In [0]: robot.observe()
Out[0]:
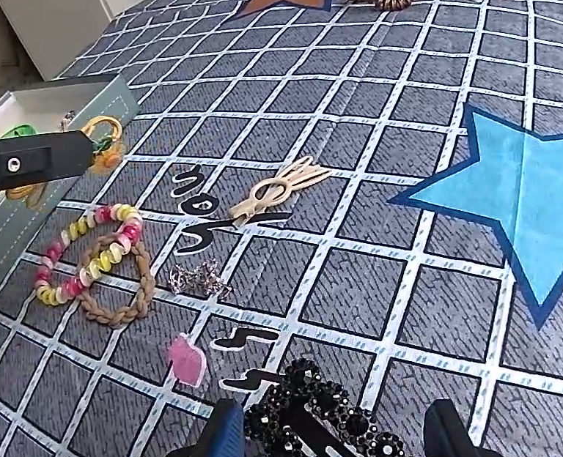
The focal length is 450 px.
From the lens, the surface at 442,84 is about 25.6 cm away.
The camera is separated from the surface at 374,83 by 27.0 cm.
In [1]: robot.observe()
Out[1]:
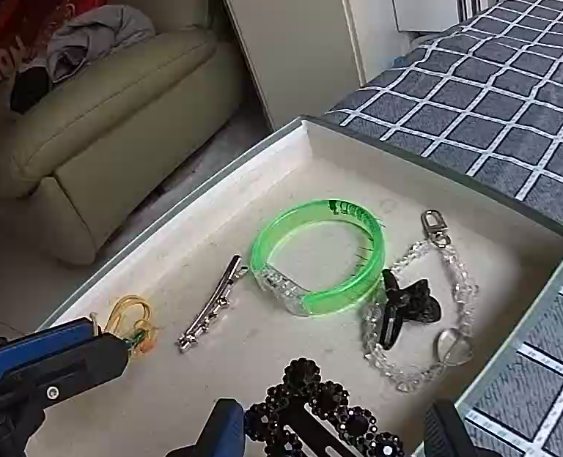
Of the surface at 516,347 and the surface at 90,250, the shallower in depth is the surface at 516,347.
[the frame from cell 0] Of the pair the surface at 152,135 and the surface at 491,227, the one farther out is the surface at 152,135.
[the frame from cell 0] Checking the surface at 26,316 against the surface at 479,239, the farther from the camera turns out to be the surface at 26,316.
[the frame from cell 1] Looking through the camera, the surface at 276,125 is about 112.2 cm away.
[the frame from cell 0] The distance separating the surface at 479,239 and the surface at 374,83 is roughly 13.5 cm.
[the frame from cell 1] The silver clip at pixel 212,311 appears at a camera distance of 25.3 cm.
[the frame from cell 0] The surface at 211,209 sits 23.2 cm from the camera.
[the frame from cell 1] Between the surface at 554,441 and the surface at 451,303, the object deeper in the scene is the surface at 451,303.
